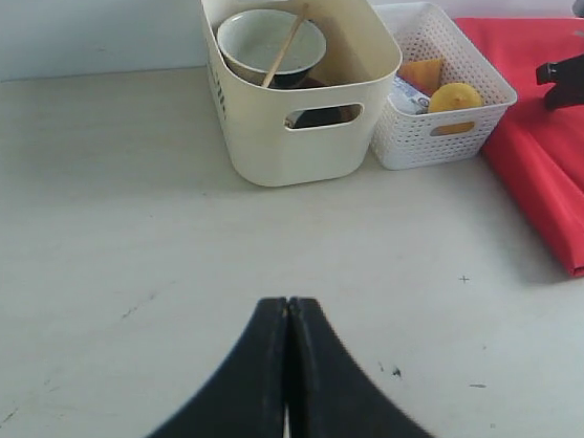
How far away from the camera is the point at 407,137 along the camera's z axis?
0.55 m

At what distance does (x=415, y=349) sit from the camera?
459 mm

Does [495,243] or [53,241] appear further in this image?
[495,243]

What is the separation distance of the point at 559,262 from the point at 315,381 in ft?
1.72

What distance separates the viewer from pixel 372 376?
1.447 feet

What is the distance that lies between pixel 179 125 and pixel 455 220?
0.34m

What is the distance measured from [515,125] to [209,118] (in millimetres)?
365

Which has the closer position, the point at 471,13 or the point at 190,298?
the point at 190,298

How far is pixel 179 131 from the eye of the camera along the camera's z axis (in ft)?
1.99

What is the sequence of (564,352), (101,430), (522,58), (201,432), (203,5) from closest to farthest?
(201,432) < (101,430) < (564,352) < (203,5) < (522,58)

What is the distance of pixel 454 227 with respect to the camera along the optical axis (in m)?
0.55

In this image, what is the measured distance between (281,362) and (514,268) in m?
0.49

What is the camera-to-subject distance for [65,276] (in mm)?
476

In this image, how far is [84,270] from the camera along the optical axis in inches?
18.92

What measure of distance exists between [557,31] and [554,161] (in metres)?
0.26

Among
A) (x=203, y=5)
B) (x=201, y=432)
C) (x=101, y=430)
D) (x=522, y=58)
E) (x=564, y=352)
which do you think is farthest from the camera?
(x=522, y=58)

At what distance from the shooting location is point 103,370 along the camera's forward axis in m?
0.43

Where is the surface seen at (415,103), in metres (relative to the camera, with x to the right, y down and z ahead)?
(0.144, -0.135, 0.600)

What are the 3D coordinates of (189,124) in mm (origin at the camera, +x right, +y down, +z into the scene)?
(-124, -114, 616)

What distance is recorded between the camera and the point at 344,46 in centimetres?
61.3

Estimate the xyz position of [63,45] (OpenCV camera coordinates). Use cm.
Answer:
(-27.7, -21.1, 62.1)

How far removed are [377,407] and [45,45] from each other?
2.181 ft

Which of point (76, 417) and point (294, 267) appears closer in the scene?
point (76, 417)
